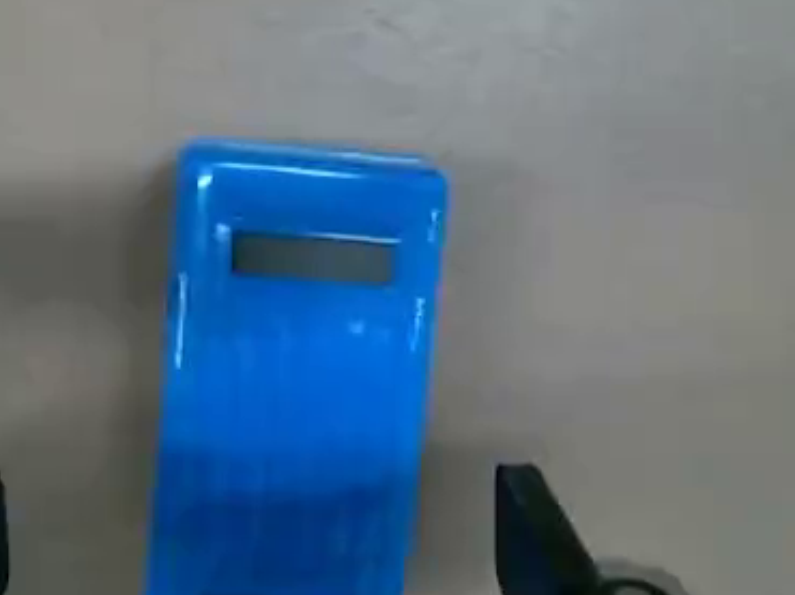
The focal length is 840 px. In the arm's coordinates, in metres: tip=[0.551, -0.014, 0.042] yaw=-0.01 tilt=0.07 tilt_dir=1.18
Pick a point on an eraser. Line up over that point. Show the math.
Eraser: at (301, 404)
Going straight down, the gripper lands at: (258, 467)
Gap right in the picture ~ 0.008 m
Gap up in the picture ~ 0.012 m
Picture right, in the arm's axes = (cos(yaw), sin(yaw)) = (cos(-0.01), sin(-0.01)) = (1.000, -0.010)
Picture up, in the arm's axes = (-sin(yaw), cos(yaw)) = (0.010, 1.000)
Move = gap right * picture right + gap up * picture up = 0.008 * (1.000, -0.010) + 0.012 * (0.010, 1.000) = (0.008, 0.012) m
Target = tip + move = (0.551, -0.014) + (0.008, 0.012) = (0.559, -0.002) m
Distance to move = sqrt(0.008**2 + 0.012**2) = 0.014 m
Lined up already (within 0.02 m)? 0.014 < 0.02, so yes
